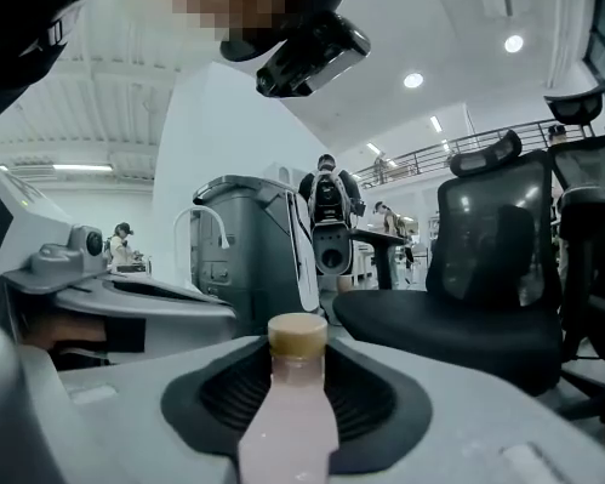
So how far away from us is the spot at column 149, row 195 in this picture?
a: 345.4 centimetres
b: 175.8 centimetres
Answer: a
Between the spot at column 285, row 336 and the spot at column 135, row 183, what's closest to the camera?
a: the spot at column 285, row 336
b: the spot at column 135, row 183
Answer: a
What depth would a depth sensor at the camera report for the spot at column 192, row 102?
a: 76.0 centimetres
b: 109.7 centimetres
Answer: b
